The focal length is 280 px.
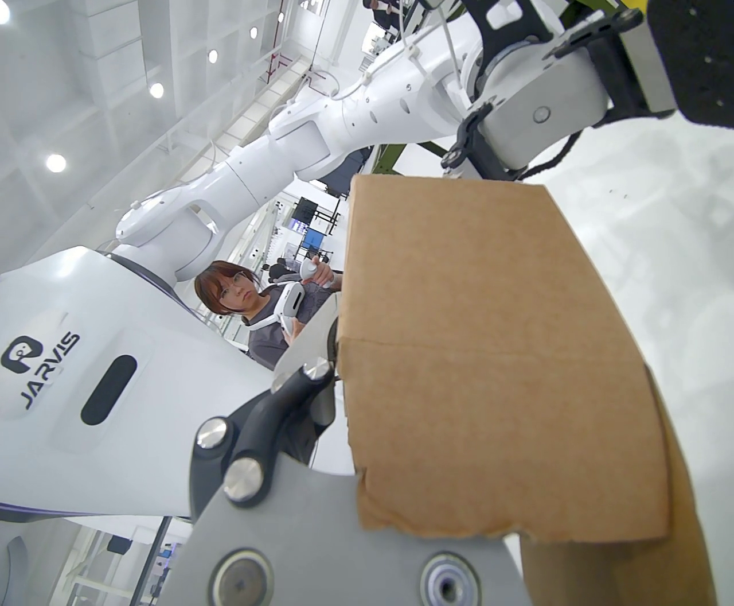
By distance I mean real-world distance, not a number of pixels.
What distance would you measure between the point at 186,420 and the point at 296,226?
224.90 inches

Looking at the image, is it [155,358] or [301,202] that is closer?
[155,358]

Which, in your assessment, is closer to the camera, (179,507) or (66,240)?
(179,507)

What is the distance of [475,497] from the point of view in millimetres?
49

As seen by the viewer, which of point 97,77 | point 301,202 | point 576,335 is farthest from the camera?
point 301,202

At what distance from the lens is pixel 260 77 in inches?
225.44

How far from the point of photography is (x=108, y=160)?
12.525ft

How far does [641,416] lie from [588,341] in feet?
0.063

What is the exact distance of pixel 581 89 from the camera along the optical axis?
122 mm

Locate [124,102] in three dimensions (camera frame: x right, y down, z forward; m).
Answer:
(-3.455, -2.697, 3.692)

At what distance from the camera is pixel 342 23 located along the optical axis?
17.516 ft

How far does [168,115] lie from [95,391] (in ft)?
19.002

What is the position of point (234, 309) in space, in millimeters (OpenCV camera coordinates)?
(-429, 76, 921)

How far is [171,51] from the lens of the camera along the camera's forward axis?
12.174ft

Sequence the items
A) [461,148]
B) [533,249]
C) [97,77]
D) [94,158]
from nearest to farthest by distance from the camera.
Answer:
[533,249] < [461,148] < [97,77] < [94,158]

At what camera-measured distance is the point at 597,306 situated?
70 millimetres

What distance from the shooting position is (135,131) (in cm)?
401.5

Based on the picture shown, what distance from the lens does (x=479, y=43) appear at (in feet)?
0.622

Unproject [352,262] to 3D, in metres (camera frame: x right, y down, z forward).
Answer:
(-0.002, -0.007, 0.081)

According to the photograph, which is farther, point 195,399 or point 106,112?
point 106,112

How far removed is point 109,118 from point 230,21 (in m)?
2.704

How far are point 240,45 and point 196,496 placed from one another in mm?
7088

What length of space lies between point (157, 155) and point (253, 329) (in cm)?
512.2
